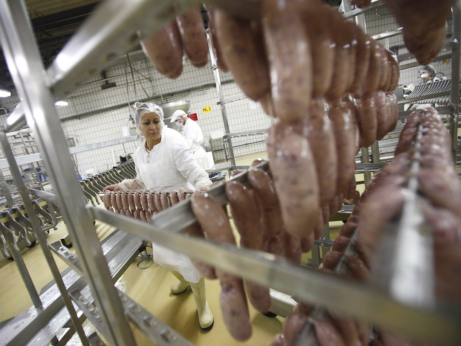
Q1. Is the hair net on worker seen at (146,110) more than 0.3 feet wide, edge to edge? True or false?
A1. true

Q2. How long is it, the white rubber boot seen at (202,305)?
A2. 1.1 feet

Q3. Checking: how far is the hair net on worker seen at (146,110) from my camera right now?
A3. 6.0 feet

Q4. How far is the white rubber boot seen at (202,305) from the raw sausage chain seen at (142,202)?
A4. 2.5 feet

